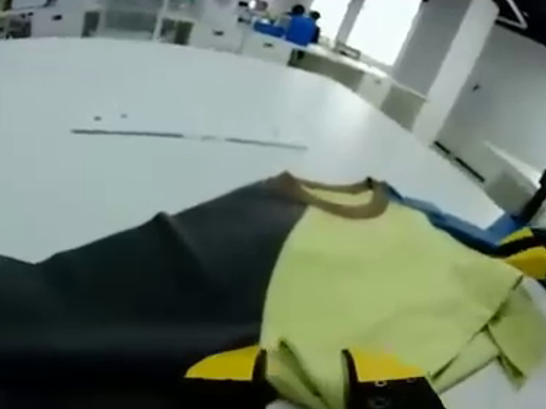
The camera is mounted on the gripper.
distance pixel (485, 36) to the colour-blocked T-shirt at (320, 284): 4.8 meters
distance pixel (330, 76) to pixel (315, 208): 2.9 meters
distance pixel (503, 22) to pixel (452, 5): 1.2 meters
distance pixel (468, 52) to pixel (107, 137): 4.5 meters
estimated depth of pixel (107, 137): 0.3 meters
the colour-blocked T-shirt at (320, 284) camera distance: 0.2 meters
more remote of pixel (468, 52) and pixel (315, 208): pixel (468, 52)
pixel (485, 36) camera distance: 3.1 meters
